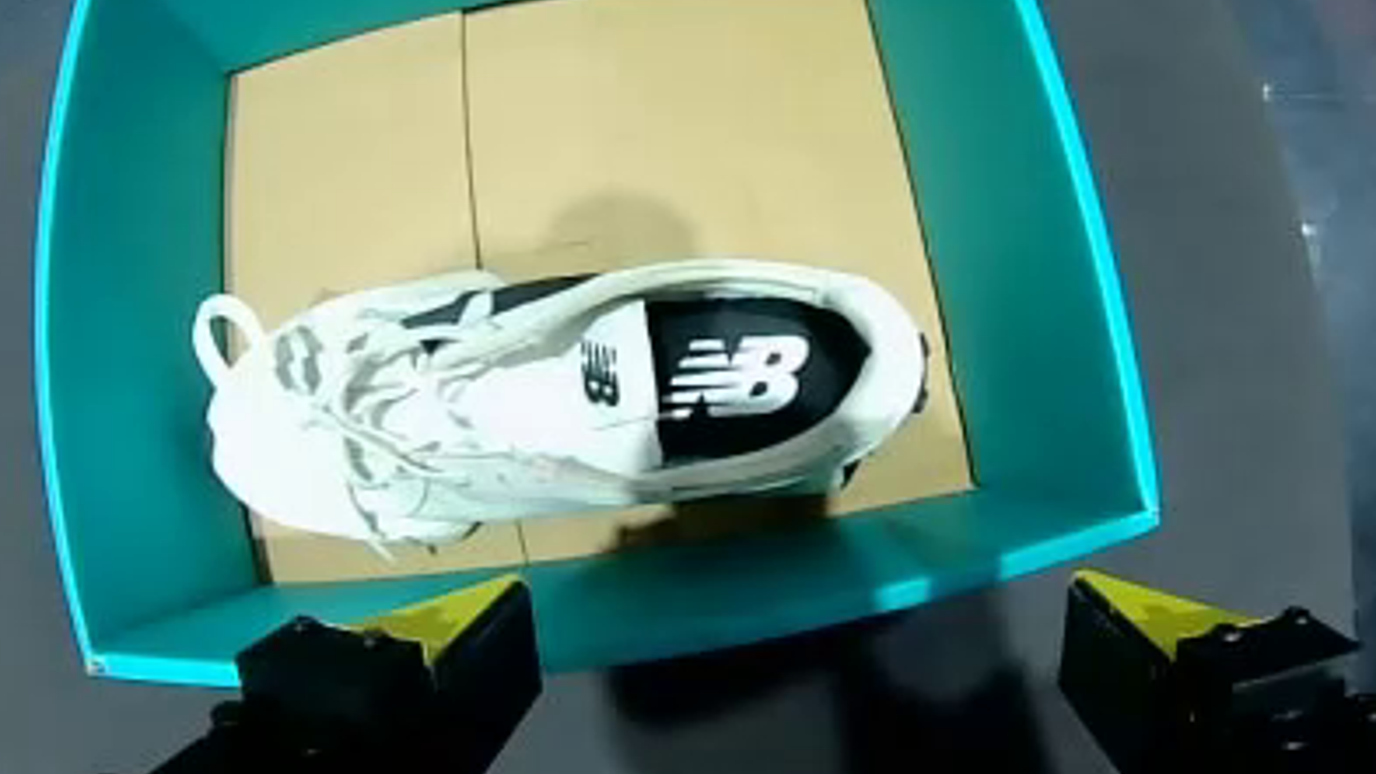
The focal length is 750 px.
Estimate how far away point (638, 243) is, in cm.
33.2
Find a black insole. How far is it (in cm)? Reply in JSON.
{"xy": [751, 372], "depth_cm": 28.0}
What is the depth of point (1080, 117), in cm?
39.0
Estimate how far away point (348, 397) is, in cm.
22.6
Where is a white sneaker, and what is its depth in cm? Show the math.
Position in the image: (421, 411)
Edge pixels: (553, 283), (573, 510)
Apparent span = √((573 - 553)² + (510 - 283)²) = 228 px
True span ≈ 7.3 cm
Distance = focal length · true span / apparent span = 750 · 7.3 / 228 = 24.0 cm
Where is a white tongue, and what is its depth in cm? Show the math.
Position in the image: (586, 401)
Edge pixels: (556, 356), (614, 472)
Apparent span = √((614 - 556)² + (472 - 356)²) = 130 px
True span ≈ 4.1 cm
Distance = focal length · true span / apparent span = 750 · 4.1 / 130 = 23.7 cm
